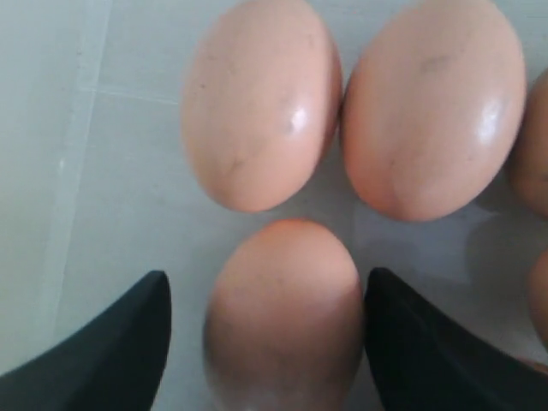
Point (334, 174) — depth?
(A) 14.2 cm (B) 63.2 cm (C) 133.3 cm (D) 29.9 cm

A

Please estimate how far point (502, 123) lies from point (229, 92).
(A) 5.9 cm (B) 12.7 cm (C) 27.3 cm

A

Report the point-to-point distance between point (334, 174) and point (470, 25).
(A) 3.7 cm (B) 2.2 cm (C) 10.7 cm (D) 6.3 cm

D

